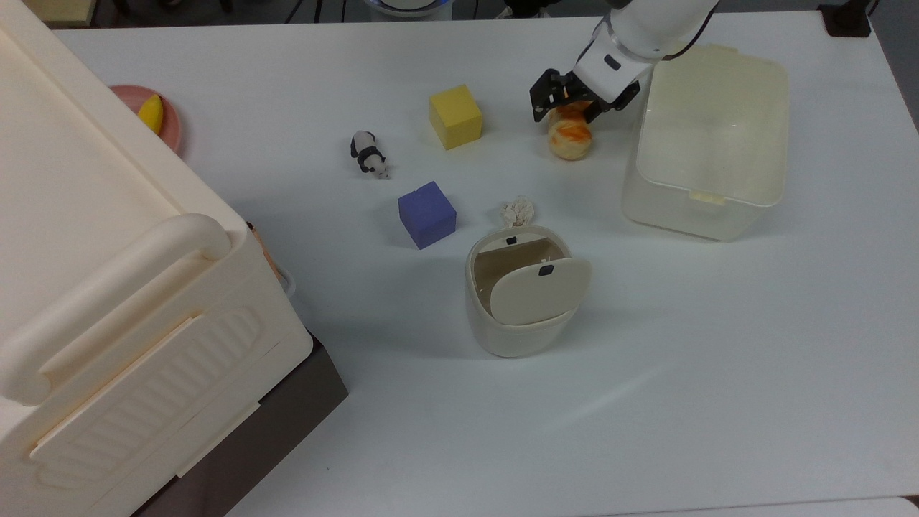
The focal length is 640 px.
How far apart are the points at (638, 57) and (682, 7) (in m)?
0.09
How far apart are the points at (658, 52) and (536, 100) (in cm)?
18.5
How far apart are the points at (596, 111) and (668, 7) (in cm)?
27.3
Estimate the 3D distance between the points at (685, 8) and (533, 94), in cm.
26.0
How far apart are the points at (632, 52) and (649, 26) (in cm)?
4.3
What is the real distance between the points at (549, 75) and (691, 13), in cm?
21.5
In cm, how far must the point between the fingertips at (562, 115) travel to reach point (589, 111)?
4.2
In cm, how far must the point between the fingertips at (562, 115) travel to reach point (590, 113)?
4.3
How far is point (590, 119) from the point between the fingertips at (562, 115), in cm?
4.3
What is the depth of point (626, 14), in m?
0.73
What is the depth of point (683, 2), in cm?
67.7
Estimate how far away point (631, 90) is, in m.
0.90
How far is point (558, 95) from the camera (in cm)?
89.7
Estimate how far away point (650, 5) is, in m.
0.70
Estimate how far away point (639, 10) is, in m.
0.71
